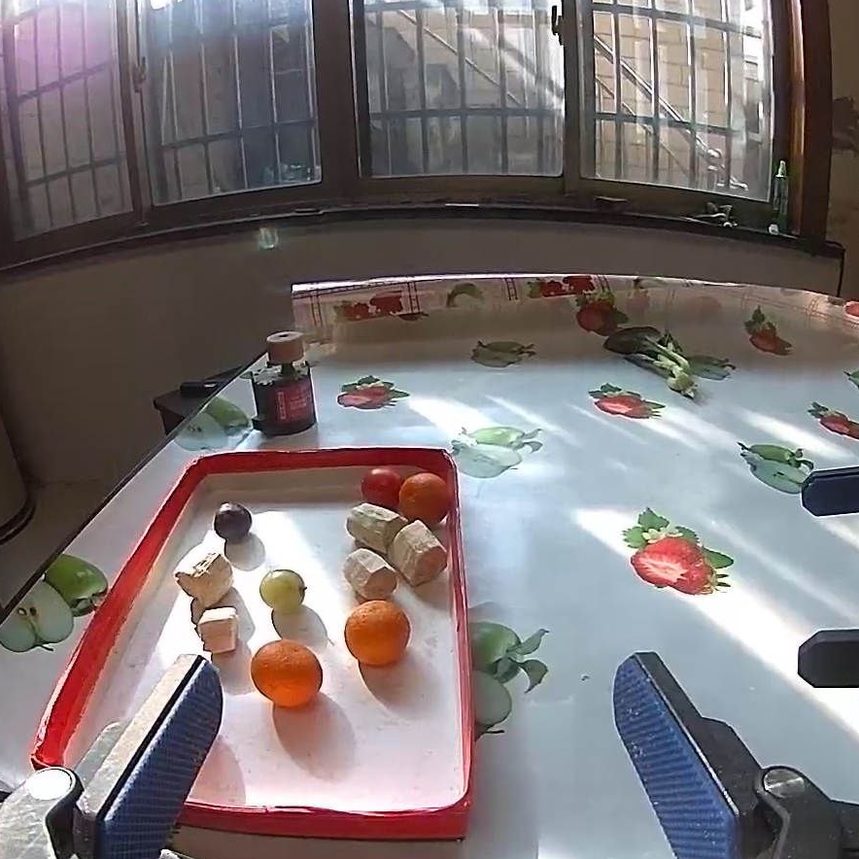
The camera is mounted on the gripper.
Input: If the robot turns its camera a little to the left, does the green fruit at [281, 588] move toward the middle of the view?
Output: yes
Input: If the gripper is at the image centre, which way, left or right, must it move in the image to get away from the orange at [287, 670]?
Output: right
